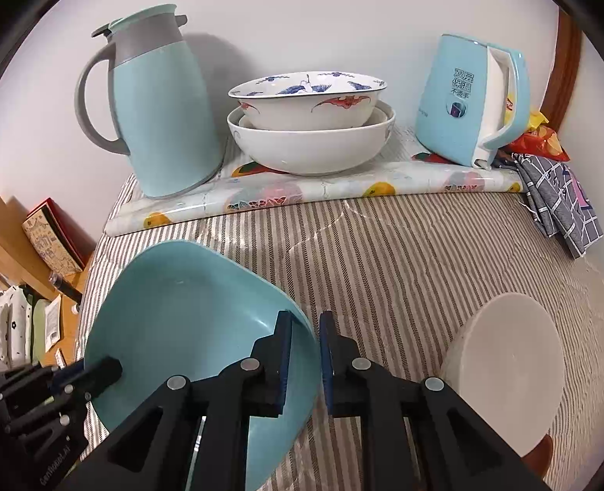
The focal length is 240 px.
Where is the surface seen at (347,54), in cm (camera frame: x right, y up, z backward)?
(6.7, 28.7, -26.9)

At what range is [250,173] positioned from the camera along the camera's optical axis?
281 mm

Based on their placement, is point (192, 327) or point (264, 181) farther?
point (264, 181)

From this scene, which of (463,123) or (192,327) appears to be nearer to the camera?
(192,327)

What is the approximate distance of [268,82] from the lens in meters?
0.28

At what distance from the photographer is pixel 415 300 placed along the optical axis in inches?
7.20

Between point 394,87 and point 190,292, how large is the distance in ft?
1.34

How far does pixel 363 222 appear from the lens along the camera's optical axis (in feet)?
0.77

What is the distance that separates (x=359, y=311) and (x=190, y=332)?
128 millimetres

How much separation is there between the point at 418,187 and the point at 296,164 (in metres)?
0.14

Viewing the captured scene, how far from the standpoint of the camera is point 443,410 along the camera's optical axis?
0.05 m

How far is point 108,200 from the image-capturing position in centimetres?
37.8

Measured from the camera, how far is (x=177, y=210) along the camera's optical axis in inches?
9.00

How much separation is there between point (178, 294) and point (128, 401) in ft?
0.29

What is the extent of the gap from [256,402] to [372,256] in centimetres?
17.3

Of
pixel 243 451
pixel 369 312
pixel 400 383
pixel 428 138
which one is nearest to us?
pixel 243 451

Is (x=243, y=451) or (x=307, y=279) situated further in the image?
(x=307, y=279)

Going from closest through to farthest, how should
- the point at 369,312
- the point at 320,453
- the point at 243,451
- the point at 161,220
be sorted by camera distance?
the point at 243,451, the point at 320,453, the point at 369,312, the point at 161,220

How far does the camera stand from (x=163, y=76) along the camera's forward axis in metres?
0.16

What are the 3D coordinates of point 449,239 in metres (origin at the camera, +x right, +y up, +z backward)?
(0.156, 0.008, -0.218)

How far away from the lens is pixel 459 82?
0.676ft

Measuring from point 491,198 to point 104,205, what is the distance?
708 millimetres

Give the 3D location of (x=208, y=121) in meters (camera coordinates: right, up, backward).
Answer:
(-0.113, 0.151, -0.245)
